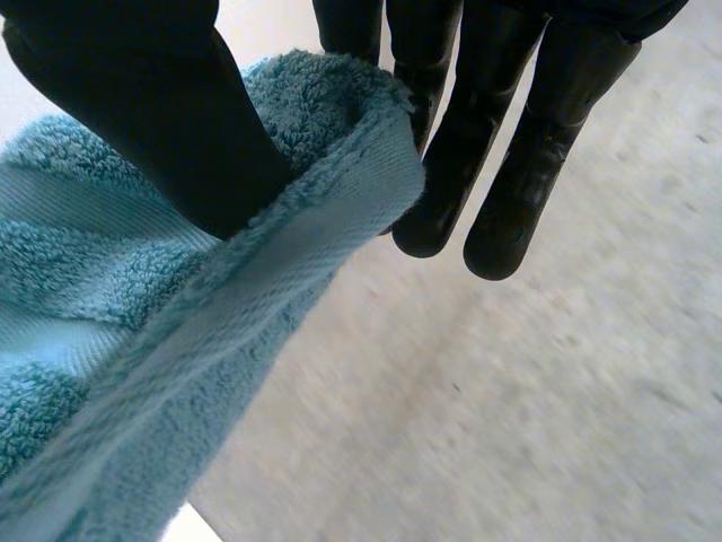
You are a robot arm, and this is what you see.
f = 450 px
Please tell me the depth of the spot at (227, 448) as seen from the camera. In m, please.
Roughly 0.800 m from the viewpoint.

what is the distance from camera to the spot at (696, 167) minus the distance to the spot at (660, 487)
In m, please.
0.110 m, approximately.

Depth difference? the spot at (278, 419) vs. the spot at (720, 244). In m, please.
About 0.157 m further away.

how far between the spot at (278, 419) and the spot at (660, 487)
In m, please.
Estimated: 0.571 m.

Report the depth value at the spot at (326, 349). In m, please.
The spot at (326, 349) sits about 0.794 m away.

The spot at (719, 360) — depth (m)?
Looks like 0.581 m.

